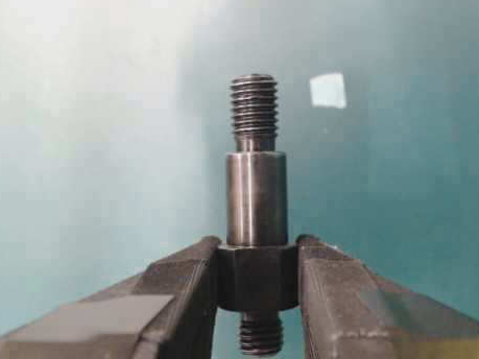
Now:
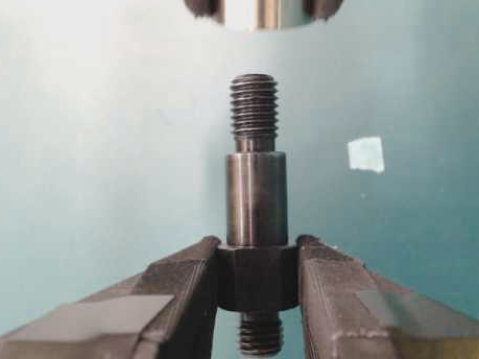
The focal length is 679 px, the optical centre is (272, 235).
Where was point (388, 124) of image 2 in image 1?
[350, 61]
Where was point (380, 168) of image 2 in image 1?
[341, 104]
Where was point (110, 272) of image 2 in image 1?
[79, 212]
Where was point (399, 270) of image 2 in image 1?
[361, 202]
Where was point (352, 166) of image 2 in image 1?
[314, 103]
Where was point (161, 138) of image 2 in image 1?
[126, 80]
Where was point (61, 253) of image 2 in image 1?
[30, 194]
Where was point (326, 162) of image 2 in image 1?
[289, 99]
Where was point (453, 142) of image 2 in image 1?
[413, 76]
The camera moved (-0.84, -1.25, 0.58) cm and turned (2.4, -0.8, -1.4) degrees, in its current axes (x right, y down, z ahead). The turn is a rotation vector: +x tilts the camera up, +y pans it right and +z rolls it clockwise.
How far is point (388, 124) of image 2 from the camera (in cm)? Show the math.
Same point in image 1: (350, 61)
Lens distortion: small
Corrected for the turn = (350, 61) rotated by (-2.4, 0.8, 1.4) degrees = (363, 93)
Parallax in y = 93 − 124 = -31 px
Pixels from centre = 93 − 235 = -142 px
Depth = (focal length × move down − pixels from centre × move ahead) / parallax = (679 × (-1.25) − (-142) × 0.58) / (-31) = (-848.75 − (-82.36)) / (-31) = -766.39 / (-31) = 24.7 cm
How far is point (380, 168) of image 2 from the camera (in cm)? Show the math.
Same point in image 1: (341, 104)
Lens distortion: small
Corrected for the turn = (341, 104) rotated by (-2.4, 0.8, 1.4) degrees = (353, 135)
Parallax in y = 135 − 168 = -33 px
Pixels from centre = 135 − 235 = -100 px
Depth = (focal length × move down − pixels from centre × move ahead) / parallax = (679 × (-1.25) − (-100) × 0.58) / (-33) = (-848.75 − (-58)) / (-33) = -790.75 / (-33) = 24.0 cm
